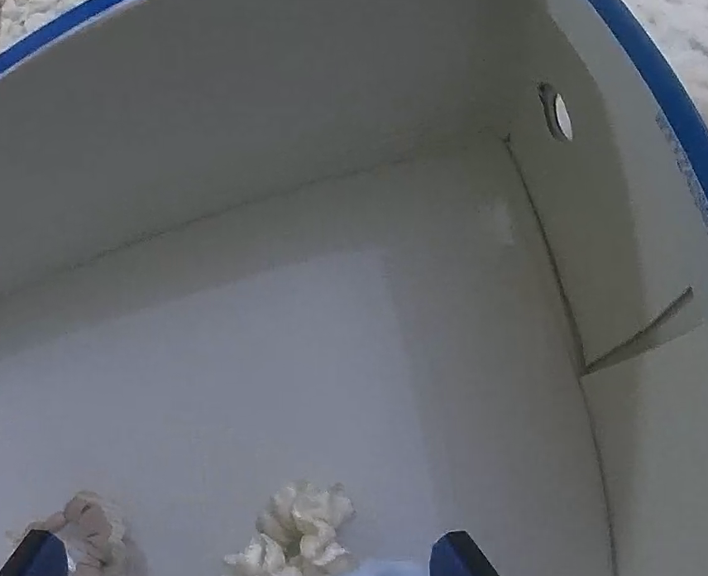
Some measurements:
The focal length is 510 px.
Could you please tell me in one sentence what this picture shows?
It shows the inside of a pale box with a blue rim, with a few crumpled, light-coloured fabric items near the bottom of the view.
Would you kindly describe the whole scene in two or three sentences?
The camera looks down into a whitish container with a blue edge and a small hole in one side wall. Ruffled cream and pinkish-beige items that look like scrunchies lie on its floor, and the dark tips of the gripper show at the bottom edge. Some pale, textured material is visible outside the box at the top corners.
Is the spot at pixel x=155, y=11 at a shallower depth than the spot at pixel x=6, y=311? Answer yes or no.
yes
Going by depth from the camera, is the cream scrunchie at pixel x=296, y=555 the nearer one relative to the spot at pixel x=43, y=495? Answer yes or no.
yes
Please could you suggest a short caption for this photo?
Ruffled fabric items in a blue-rimmed box
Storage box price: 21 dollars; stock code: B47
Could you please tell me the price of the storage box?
The storage box costs 21 dollars.
